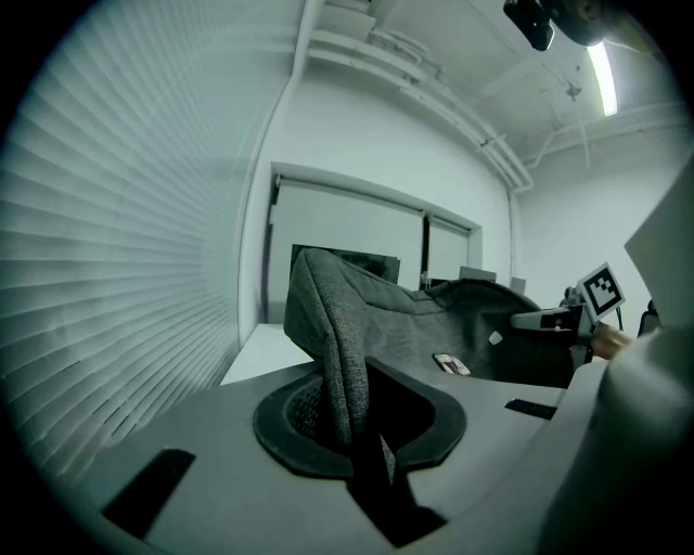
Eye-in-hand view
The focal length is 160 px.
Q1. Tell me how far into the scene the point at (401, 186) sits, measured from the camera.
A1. 117.1 centimetres

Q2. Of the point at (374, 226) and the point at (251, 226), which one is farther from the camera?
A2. The point at (374, 226)

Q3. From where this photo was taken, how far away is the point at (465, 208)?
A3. 145.9 centimetres

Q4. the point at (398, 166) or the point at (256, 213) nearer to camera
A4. The point at (256, 213)

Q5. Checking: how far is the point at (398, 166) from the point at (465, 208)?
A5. 91.1 centimetres

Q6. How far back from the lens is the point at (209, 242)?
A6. 40.4 centimetres

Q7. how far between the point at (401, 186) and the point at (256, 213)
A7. 106.2 centimetres

